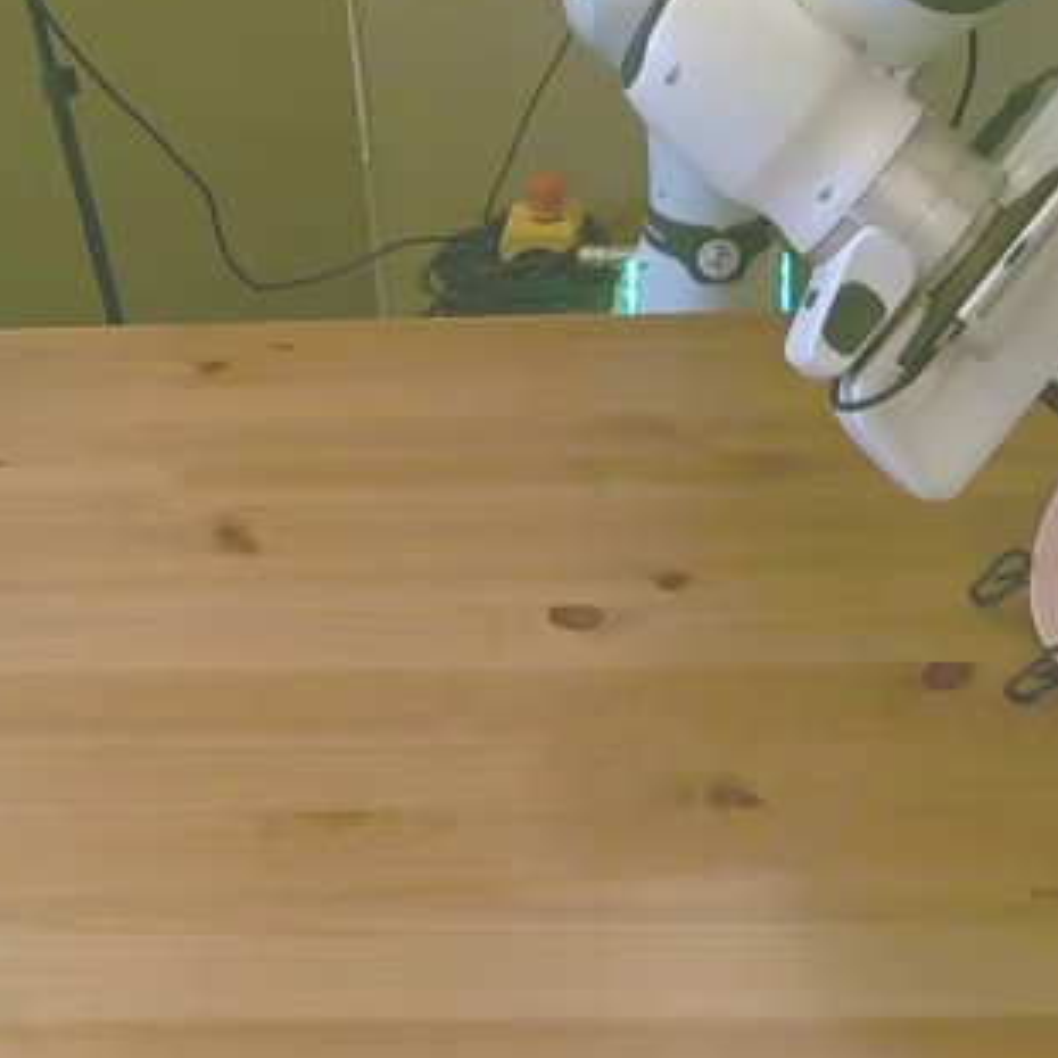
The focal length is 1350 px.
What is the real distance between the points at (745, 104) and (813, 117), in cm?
3.0
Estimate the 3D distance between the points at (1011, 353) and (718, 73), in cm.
18.5
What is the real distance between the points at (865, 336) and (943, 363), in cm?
4.5
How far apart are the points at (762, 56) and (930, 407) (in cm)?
17.6
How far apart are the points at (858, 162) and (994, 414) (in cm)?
13.3
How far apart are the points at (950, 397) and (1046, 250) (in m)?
0.079
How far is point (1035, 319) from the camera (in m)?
0.618
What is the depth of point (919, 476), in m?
0.621
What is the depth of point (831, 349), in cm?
60.8
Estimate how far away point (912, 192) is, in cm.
59.2
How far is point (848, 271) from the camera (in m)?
0.605
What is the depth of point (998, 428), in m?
0.621
